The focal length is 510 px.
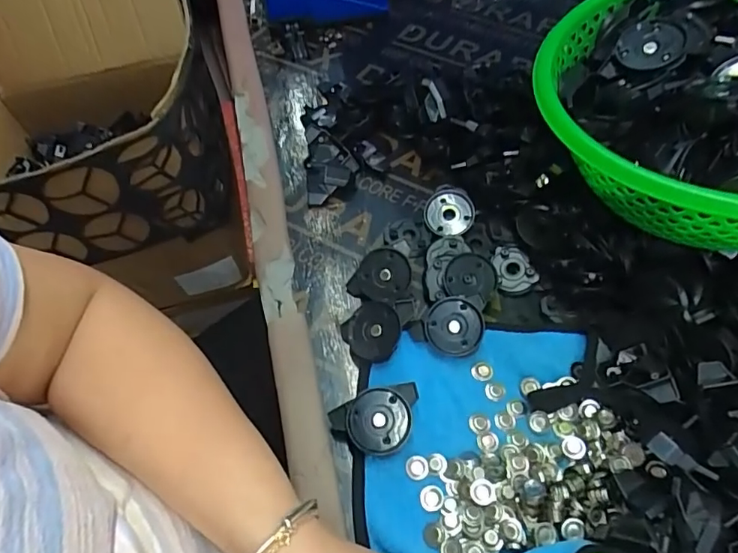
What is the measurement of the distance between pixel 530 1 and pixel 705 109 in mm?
413

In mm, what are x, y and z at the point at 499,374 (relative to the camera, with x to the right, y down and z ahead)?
(95, 71, 370)

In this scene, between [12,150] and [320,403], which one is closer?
[320,403]

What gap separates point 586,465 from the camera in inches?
13.06

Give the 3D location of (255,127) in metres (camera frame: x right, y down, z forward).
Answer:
(-0.117, -0.155, 0.532)

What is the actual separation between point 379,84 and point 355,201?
0.145m

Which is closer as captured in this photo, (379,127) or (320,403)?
(320,403)

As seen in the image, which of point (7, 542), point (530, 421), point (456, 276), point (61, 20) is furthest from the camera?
point (61, 20)

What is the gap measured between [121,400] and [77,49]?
692 millimetres

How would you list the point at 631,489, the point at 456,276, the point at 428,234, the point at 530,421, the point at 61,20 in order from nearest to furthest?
the point at 631,489 → the point at 530,421 → the point at 456,276 → the point at 428,234 → the point at 61,20

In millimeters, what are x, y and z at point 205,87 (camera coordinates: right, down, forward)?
(-200, -232, 632)

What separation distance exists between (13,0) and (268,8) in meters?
0.377

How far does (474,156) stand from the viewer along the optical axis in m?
0.451

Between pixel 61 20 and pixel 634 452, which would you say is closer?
pixel 634 452

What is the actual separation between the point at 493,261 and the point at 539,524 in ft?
0.654

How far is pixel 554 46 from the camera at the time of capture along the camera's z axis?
0.365 meters

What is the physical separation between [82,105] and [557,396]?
82.0 centimetres

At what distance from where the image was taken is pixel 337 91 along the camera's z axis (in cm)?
53.7

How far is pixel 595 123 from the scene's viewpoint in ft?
1.101

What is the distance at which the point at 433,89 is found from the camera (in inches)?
18.62

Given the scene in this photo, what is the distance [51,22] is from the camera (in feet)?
2.459

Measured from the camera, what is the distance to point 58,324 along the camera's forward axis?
30.4 cm

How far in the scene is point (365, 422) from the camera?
34.0 cm
